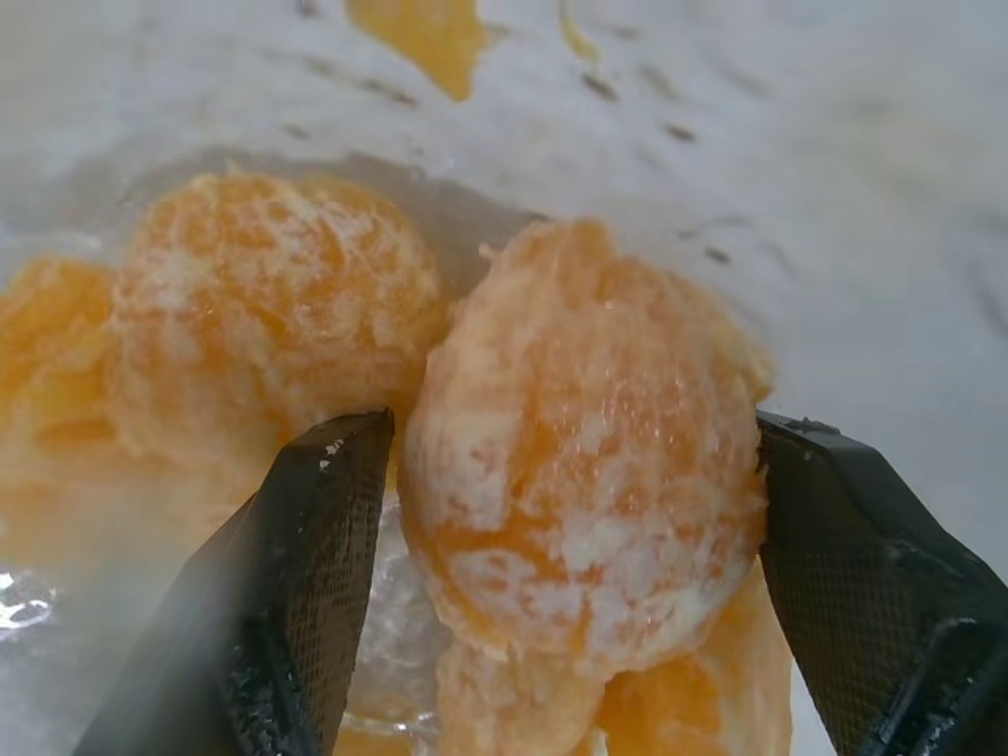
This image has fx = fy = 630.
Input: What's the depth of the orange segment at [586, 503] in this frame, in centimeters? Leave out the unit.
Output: 7
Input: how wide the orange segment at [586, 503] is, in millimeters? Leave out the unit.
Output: 51
